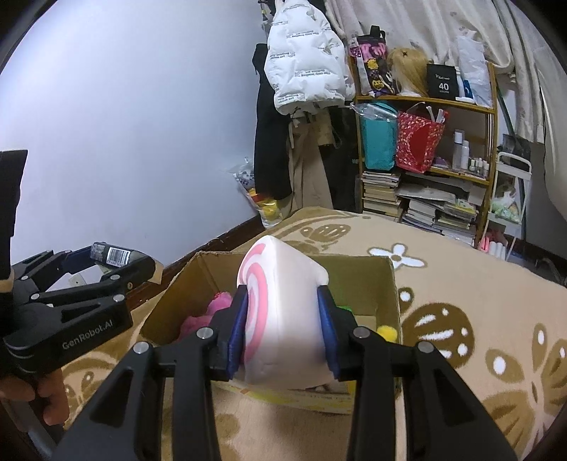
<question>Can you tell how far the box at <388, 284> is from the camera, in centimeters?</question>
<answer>~20.1 cm</answer>
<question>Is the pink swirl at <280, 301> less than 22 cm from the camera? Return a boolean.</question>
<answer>True</answer>
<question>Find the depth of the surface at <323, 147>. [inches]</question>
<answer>~41.7 in</answer>
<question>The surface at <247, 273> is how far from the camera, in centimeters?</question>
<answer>~11.4 cm</answer>
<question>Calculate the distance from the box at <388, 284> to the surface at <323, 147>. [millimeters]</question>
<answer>~999 mm</answer>
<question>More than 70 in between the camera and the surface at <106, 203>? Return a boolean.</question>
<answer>False</answer>
